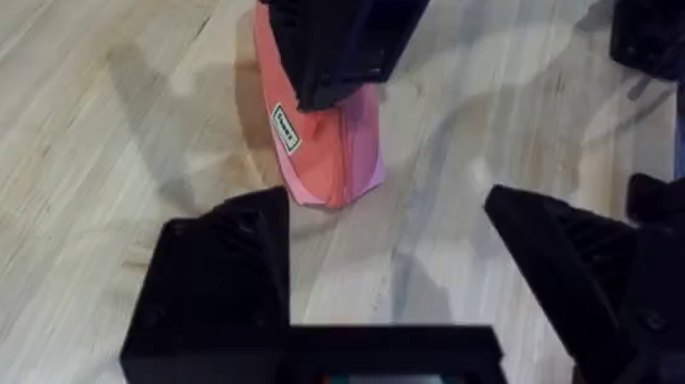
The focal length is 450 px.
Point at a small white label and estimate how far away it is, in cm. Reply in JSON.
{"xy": [288, 137], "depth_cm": 33.8}
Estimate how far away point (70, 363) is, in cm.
29.9
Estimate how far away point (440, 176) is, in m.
0.381
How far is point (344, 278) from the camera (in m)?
0.339
